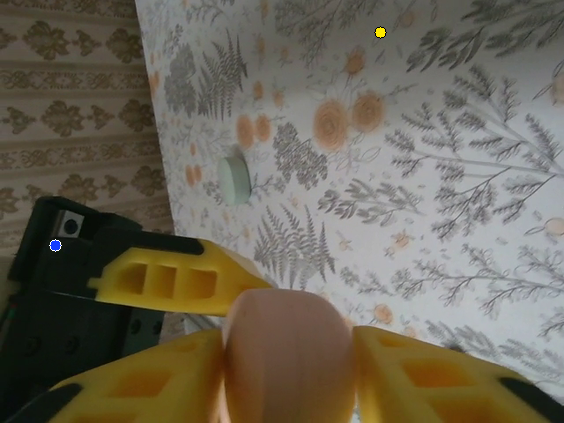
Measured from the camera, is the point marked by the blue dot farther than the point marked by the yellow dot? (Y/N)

N

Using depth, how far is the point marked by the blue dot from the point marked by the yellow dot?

About 22.8 centimeters

